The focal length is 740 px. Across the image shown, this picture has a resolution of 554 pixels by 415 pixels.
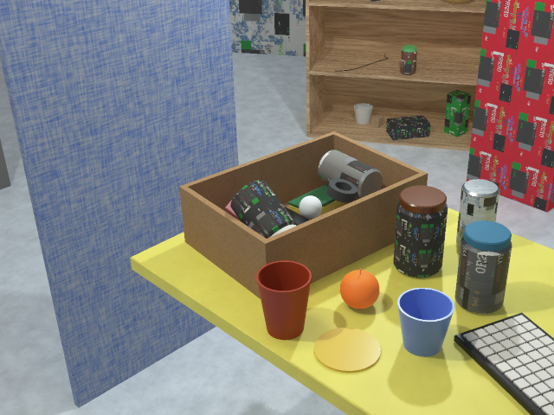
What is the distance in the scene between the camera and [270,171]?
4.845ft

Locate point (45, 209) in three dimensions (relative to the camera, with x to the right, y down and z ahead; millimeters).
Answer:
(-504, 5, 1621)

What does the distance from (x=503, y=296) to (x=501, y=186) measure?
167.1 cm

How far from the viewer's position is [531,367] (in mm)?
1067

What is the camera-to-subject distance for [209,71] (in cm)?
181.8

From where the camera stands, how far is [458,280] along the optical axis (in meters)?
1.207

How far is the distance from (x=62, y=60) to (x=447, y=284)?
888 millimetres

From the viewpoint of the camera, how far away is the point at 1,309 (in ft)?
7.416

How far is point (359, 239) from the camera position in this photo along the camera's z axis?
4.359ft

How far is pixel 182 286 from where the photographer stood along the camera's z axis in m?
1.293

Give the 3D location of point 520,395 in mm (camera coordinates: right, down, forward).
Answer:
(335, 259, 1022)

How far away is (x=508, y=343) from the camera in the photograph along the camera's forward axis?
111.3cm

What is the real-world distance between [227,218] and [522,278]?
52.0 cm

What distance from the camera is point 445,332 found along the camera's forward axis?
110.2cm

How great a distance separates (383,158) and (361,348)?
0.452 metres

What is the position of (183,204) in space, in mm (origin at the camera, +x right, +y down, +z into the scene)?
(-173, -6, 1375)

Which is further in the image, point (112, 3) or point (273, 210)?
point (112, 3)

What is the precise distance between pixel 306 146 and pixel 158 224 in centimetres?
53.1

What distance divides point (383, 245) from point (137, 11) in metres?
0.743

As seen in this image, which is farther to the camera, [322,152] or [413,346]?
[322,152]

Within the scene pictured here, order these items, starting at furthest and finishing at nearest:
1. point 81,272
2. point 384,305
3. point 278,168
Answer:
1. point 81,272
2. point 278,168
3. point 384,305

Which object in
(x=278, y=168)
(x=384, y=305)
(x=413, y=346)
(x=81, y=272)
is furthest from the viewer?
(x=81, y=272)
